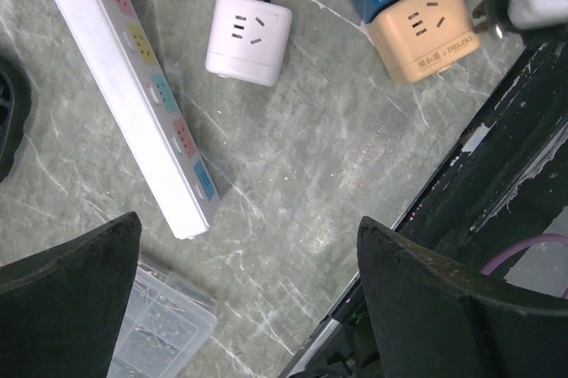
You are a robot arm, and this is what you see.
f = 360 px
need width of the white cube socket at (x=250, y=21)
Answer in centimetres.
Approximately 5.6 cm.
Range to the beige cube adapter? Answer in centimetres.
About 25.8 cm.
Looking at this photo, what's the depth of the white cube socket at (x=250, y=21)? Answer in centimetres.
It's roughly 26.3 cm from the lens.
